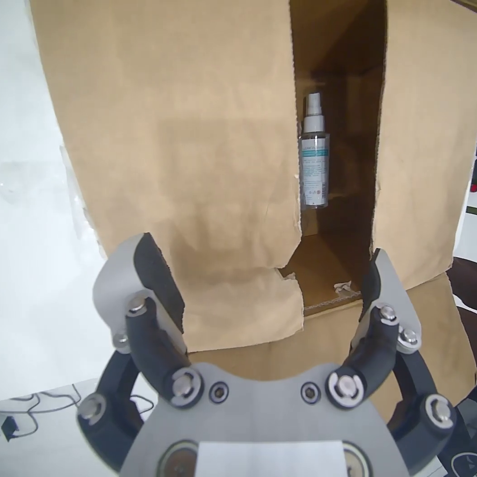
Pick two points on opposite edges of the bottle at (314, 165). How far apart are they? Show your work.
True size ≈ 14.1 cm
Edges: (314, 93), (314, 208)
Size in pixels = 208 - 93 = 115 px
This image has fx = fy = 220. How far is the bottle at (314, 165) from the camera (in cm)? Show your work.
Distance = focal length · true size / size in pixels = 220 · 14.1 / 115 = 27.0 cm
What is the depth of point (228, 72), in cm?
11.4
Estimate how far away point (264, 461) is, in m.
0.047
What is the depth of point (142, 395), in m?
1.075
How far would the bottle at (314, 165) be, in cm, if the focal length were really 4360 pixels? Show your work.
Distance = focal length · true size / size in pixels = 4360 · 14.1 / 115 = 534.6 cm
